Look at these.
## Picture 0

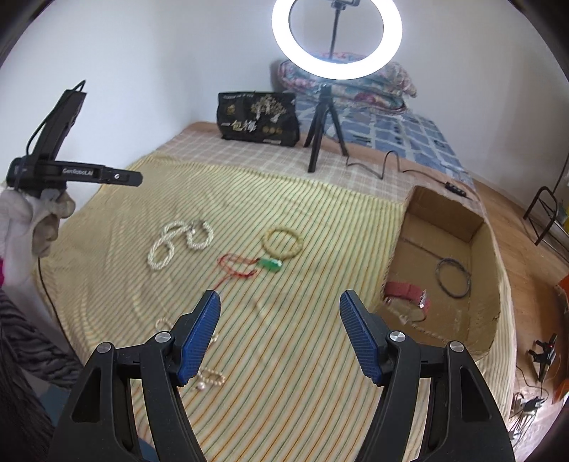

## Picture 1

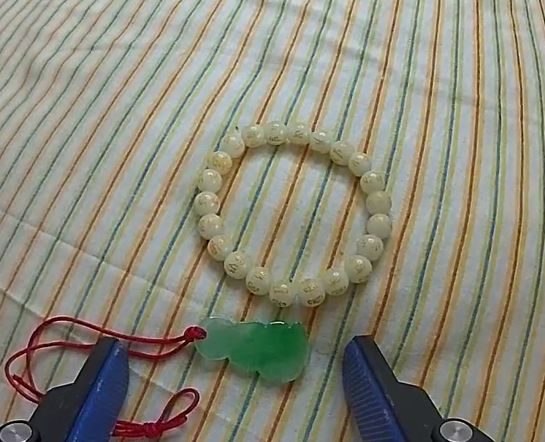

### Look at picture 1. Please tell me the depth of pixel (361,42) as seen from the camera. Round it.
0.17 m

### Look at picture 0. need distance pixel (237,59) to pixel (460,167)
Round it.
1.03 m

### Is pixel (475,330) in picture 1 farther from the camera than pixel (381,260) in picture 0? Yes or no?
no

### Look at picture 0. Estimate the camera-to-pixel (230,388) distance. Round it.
0.18 m

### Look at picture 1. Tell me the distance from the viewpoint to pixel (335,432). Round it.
0.11 m

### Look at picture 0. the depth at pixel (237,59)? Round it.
0.72 m

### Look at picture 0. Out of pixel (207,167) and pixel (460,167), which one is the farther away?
pixel (460,167)

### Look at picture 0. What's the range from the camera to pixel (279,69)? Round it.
0.94 m

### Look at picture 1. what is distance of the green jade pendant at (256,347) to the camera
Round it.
0.12 m

